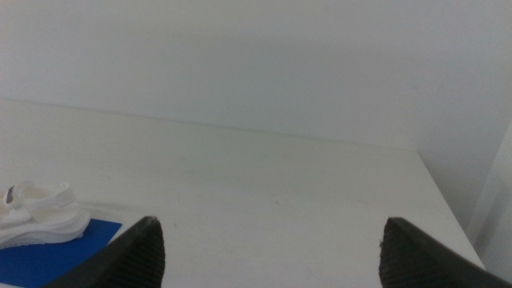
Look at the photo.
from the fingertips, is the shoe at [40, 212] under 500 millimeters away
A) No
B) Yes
B)
